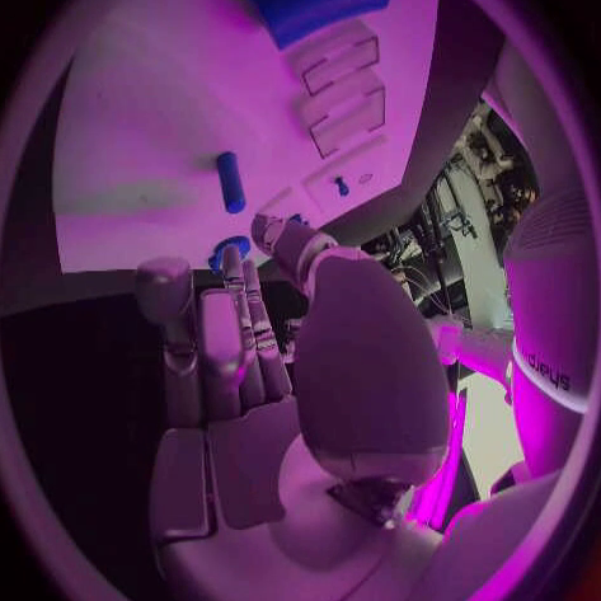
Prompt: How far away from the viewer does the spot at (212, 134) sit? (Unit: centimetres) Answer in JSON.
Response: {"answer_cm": 9.2}

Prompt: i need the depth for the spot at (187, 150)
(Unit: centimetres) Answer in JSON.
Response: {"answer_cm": 9.1}

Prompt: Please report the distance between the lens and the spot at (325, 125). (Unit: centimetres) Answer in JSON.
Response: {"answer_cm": 10.8}

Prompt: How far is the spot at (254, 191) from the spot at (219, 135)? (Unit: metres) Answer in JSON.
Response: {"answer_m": 0.078}

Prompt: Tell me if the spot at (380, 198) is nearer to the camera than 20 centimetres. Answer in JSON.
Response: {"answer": false}

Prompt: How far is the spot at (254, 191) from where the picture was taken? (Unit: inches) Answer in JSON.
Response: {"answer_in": 6.8}

